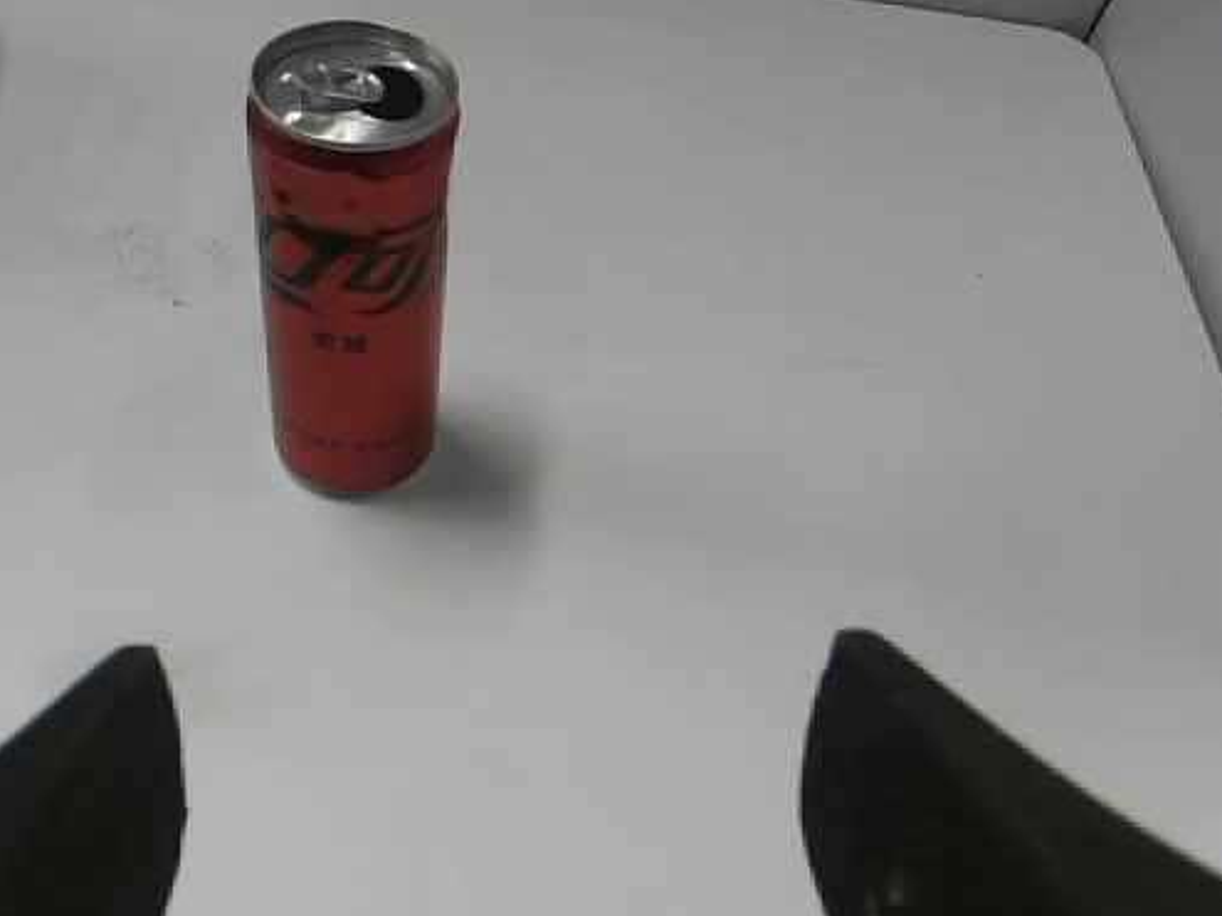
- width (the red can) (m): 0.05
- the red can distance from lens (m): 0.32
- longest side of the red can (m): 0.15
